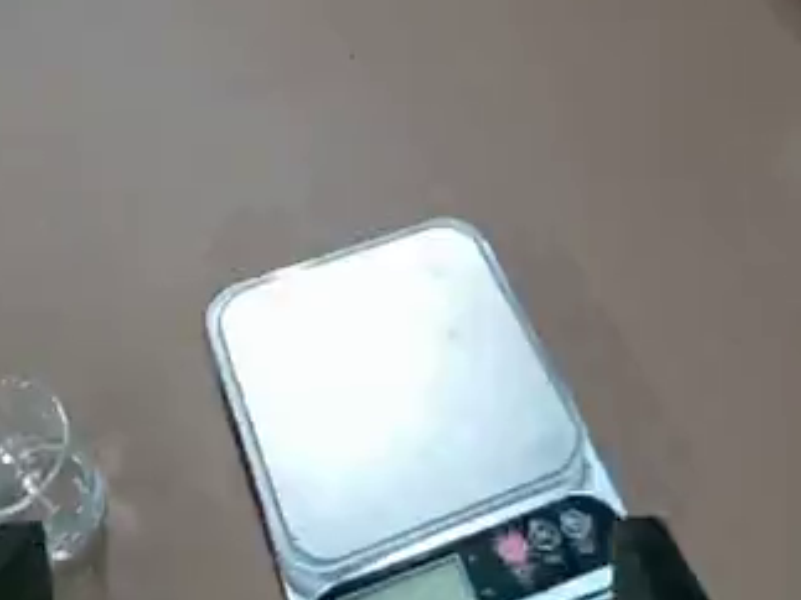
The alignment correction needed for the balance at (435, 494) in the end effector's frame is 2.6 centimetres right and 10.5 centimetres down.
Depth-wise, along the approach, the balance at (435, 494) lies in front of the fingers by 24.2 centimetres.
